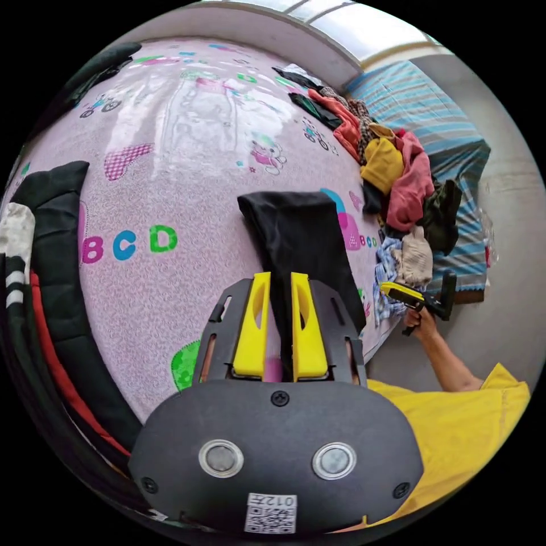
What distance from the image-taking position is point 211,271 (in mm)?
254

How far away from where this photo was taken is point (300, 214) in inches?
13.05

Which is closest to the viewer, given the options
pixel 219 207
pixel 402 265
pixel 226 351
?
pixel 226 351

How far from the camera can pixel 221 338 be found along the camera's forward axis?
0.074m

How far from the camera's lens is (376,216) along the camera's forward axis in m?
0.700

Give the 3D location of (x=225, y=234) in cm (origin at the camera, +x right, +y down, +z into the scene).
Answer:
(-8.9, -7.8, 27.3)

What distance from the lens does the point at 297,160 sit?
0.406 metres

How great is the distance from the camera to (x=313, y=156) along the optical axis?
1.494 feet

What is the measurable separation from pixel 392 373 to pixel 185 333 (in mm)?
2762

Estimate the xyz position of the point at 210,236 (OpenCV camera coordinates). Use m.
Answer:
(-0.110, -0.071, 0.257)

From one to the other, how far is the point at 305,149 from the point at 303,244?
38.2cm

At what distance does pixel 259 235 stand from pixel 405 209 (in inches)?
28.51

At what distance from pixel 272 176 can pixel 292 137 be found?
0.238 metres

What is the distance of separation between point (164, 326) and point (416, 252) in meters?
0.958

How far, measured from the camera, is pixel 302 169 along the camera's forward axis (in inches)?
16.26

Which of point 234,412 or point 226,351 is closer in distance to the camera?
point 234,412

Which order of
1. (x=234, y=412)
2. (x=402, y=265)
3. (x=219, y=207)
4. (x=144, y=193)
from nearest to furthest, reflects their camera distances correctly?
(x=234, y=412) < (x=144, y=193) < (x=219, y=207) < (x=402, y=265)

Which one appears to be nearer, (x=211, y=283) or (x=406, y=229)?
(x=211, y=283)

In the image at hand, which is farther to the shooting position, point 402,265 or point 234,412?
point 402,265

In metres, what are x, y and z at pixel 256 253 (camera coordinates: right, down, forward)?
(-0.036, -0.048, 0.305)

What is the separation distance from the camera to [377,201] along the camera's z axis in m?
0.602

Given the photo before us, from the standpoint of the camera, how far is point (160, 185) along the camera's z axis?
0.201 meters

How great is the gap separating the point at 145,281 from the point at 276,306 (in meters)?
0.229
